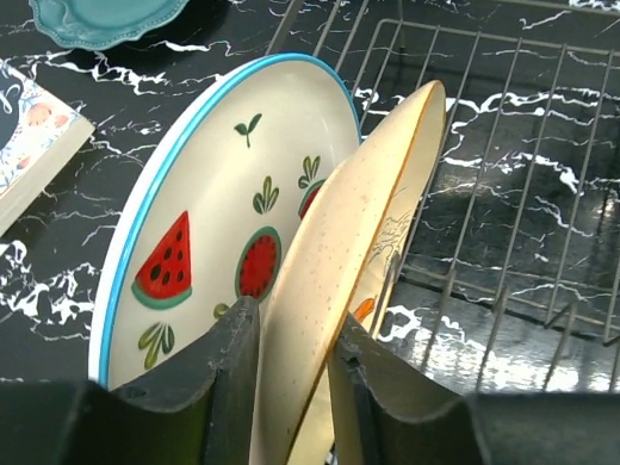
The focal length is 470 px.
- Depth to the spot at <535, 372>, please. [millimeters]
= 282
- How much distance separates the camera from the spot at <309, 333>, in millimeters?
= 114
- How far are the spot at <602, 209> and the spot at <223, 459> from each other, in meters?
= 0.317
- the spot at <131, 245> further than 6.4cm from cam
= yes
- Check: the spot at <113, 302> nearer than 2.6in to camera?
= no
